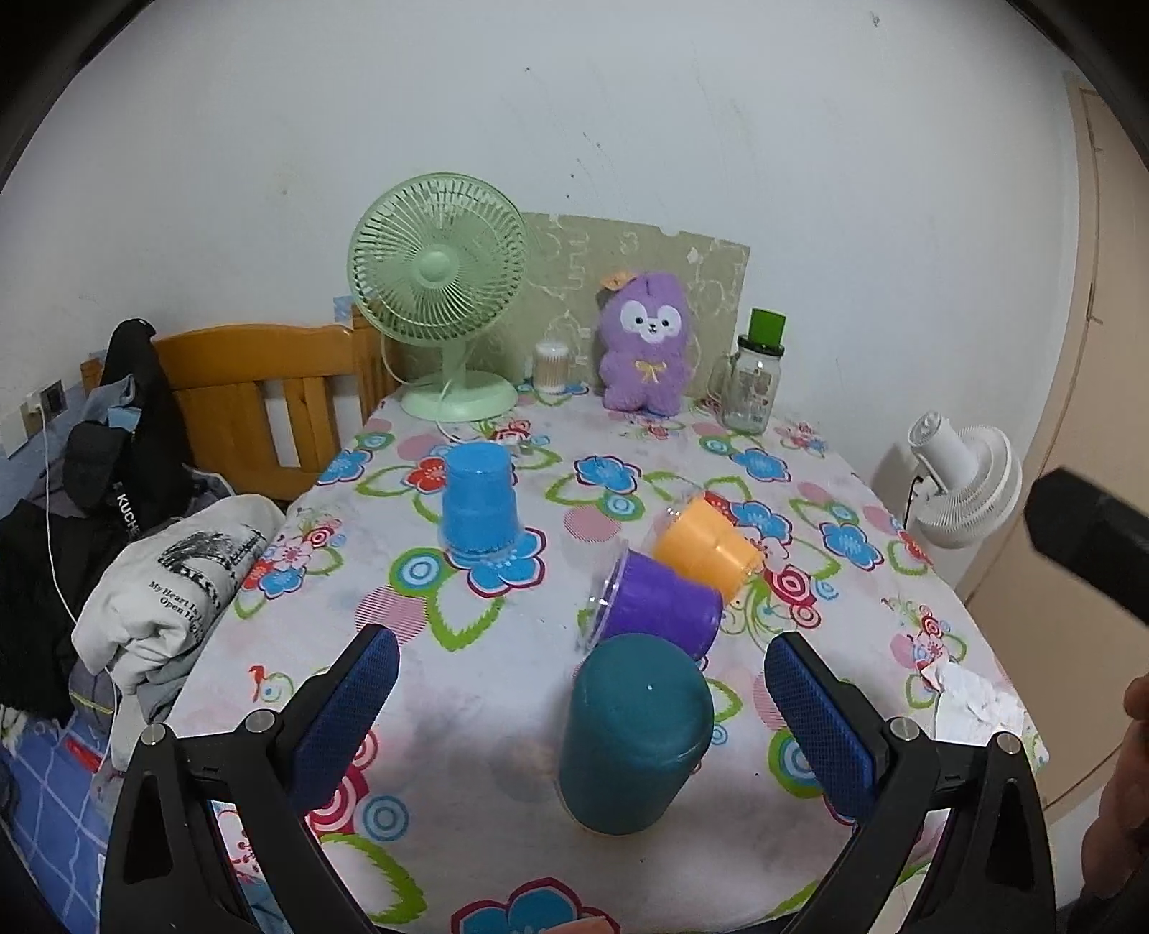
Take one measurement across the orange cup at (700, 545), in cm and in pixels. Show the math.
Actual size ≈ 7.3 cm
Endpoints: (671, 518), (743, 585)
Apparent size = √((743 - 671)² + (585 - 518)²) = 98 px
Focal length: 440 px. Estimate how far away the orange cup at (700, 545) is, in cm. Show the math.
Distance = focal length × actual size / apparent size = 440 × 7.3 / 98 = 32.8 cm
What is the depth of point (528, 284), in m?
0.637
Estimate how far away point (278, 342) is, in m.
0.607
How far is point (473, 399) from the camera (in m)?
0.594
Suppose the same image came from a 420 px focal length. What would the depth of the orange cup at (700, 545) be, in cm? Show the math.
Distance = focal length × actual size / apparent size = 420 × 7.3 / 98 = 31.3 cm
